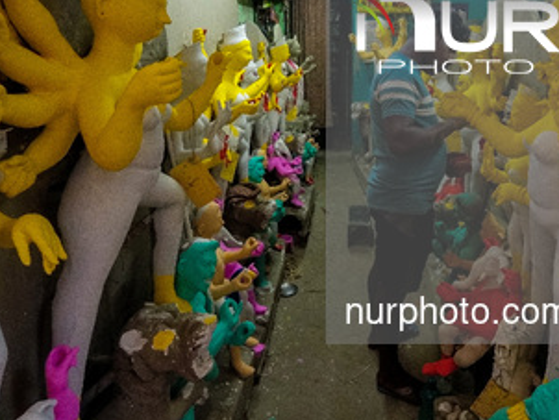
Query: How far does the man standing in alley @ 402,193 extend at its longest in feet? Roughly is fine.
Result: 6 ft
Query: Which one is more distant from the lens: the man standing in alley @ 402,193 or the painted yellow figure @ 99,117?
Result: The man standing in alley
